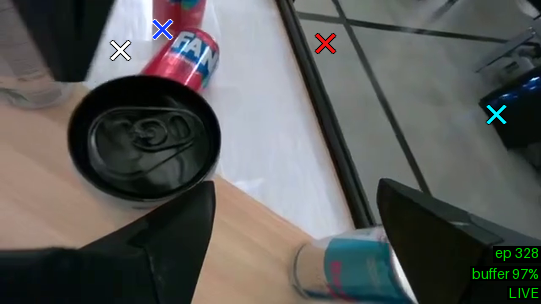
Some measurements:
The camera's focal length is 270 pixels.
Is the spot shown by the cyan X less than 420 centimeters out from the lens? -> Yes
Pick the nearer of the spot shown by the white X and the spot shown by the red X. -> The spot shown by the white X
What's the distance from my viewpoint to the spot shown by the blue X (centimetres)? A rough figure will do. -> 36 centimeters
